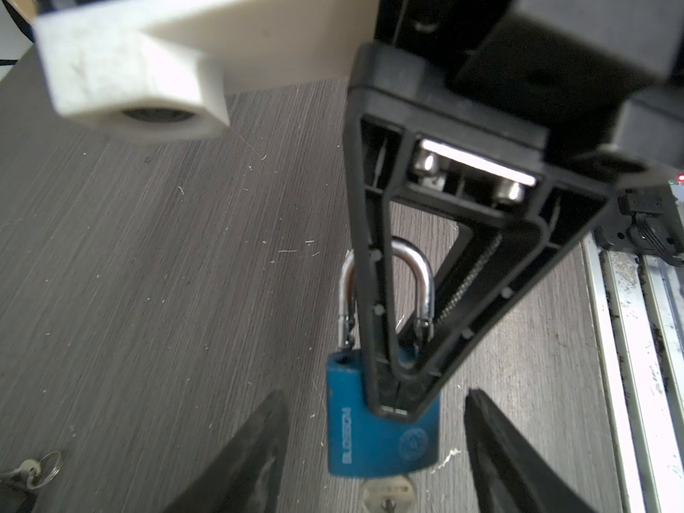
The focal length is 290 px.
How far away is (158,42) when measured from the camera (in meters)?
0.07

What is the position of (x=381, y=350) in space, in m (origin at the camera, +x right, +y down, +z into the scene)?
(0.013, 0.027, 0.090)

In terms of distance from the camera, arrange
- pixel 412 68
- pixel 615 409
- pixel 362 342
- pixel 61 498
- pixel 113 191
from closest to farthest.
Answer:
pixel 412 68 < pixel 362 342 < pixel 615 409 < pixel 61 498 < pixel 113 191

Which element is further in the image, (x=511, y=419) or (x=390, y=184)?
(x=511, y=419)

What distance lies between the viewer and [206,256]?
285 mm

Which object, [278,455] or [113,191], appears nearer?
[278,455]

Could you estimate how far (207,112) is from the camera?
0.08 meters

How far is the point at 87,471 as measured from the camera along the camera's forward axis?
0.769 ft

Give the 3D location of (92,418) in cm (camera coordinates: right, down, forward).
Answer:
(-18.7, 11.5, 24.7)

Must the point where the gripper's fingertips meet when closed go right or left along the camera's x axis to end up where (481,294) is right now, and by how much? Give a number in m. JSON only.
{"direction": "right", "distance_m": 0.031}

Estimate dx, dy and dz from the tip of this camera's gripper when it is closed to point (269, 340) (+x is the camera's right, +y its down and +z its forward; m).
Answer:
(-0.068, 0.017, 0.153)

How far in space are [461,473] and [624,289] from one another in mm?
195

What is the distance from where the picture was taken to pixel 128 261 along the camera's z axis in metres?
0.29

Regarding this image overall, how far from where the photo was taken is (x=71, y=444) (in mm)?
243

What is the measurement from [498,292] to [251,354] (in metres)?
0.21

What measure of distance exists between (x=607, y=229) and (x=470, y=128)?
0.875ft

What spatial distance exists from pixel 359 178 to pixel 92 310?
31.3 centimetres

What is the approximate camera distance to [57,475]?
0.24 metres

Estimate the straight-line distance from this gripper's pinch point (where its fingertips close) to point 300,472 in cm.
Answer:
15.4

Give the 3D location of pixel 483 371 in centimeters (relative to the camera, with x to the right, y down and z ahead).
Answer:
(11.1, 8.3, 21.5)

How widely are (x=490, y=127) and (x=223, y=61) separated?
2.85 inches

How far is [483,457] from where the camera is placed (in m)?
0.08

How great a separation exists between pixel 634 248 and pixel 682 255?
3.6 centimetres

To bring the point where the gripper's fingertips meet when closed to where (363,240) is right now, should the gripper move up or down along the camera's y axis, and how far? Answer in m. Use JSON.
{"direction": "up", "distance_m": 0.051}

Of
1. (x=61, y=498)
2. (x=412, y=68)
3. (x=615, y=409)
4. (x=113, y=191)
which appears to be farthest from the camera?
(x=113, y=191)

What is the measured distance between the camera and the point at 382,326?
0.09 meters
